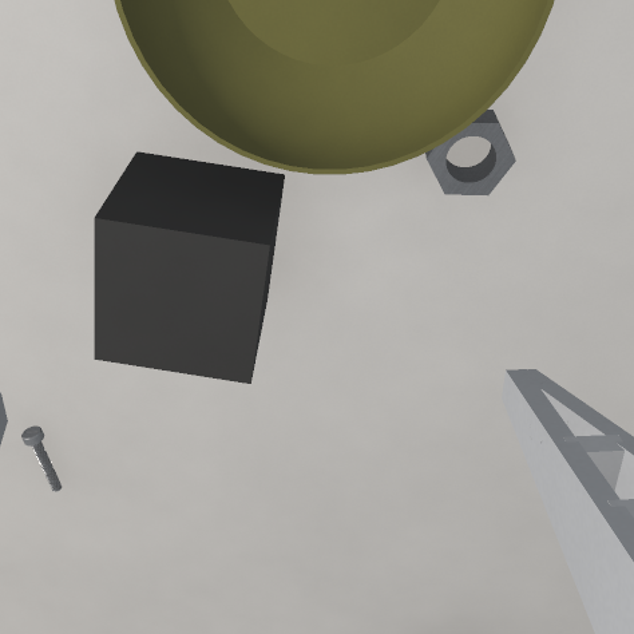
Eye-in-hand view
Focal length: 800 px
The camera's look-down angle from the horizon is 57 deg.
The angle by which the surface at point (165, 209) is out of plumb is 0 deg.
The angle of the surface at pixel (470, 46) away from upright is 42 deg.
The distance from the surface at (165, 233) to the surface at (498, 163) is 11 cm.
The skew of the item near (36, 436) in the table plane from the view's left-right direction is 81 deg.
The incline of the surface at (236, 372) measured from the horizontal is 0 deg.
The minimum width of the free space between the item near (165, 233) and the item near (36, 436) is 10 cm.
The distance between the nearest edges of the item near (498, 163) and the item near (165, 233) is 5 cm.
